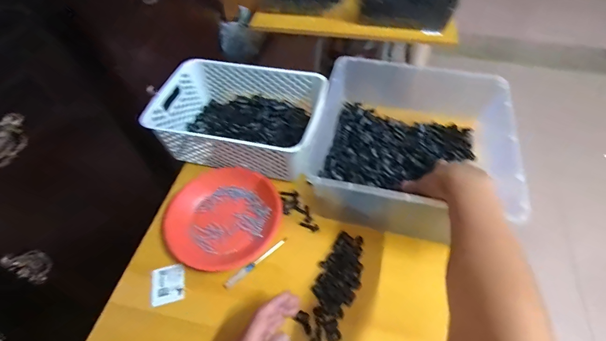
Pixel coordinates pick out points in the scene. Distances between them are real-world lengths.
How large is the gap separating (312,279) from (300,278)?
1.9 centimetres

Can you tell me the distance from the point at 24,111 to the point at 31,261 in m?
0.262

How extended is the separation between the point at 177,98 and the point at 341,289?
19.20 inches

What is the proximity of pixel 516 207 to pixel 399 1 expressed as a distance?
0.750 meters

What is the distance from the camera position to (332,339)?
45.7cm

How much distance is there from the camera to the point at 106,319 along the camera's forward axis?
18.84 inches

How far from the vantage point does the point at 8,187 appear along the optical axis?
1.549ft

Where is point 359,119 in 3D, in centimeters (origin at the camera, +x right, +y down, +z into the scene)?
(11.1, -9.9, 63.5)

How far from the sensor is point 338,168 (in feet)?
1.778

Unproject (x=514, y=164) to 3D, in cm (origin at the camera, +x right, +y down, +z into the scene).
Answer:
(30.8, -0.8, 47.1)

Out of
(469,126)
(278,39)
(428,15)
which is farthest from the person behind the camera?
(278,39)

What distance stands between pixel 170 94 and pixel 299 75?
25.9 centimetres

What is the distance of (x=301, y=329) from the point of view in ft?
1.540

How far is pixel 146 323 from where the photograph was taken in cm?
47.7

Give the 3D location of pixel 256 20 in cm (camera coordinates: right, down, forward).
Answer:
(-13.6, -43.5, 94.0)

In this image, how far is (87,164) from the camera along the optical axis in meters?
0.559

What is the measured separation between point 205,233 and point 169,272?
82 millimetres

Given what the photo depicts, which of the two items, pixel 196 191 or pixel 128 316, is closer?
pixel 128 316

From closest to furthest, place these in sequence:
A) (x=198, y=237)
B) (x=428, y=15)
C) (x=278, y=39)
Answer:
1. (x=198, y=237)
2. (x=428, y=15)
3. (x=278, y=39)

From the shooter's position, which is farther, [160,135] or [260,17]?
[260,17]

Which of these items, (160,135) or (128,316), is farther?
(160,135)

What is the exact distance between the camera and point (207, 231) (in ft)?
1.837

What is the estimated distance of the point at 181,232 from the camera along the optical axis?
0.559 meters
